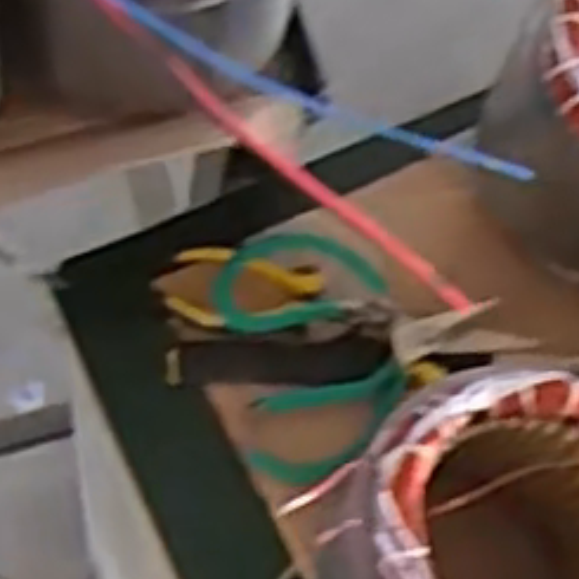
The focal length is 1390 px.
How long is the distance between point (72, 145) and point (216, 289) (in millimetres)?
120

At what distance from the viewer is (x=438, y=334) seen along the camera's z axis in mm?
799

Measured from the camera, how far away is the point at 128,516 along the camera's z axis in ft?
4.708

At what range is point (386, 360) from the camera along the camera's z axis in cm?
79.9

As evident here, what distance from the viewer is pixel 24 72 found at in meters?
0.737

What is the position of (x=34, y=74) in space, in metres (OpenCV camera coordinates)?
(-0.137, -0.116, 0.736)

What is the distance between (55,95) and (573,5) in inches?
10.91

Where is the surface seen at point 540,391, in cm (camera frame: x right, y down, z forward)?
(11.2, 4.5, 64.8)

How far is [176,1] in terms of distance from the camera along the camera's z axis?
64.9cm

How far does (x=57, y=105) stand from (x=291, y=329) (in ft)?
0.606

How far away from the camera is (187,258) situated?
0.806 metres

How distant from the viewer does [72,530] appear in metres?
1.451

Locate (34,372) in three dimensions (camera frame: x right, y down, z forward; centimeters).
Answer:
(-29.0, 9.4, 156.7)

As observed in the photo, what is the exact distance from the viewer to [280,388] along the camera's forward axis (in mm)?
790

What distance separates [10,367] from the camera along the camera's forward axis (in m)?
1.569
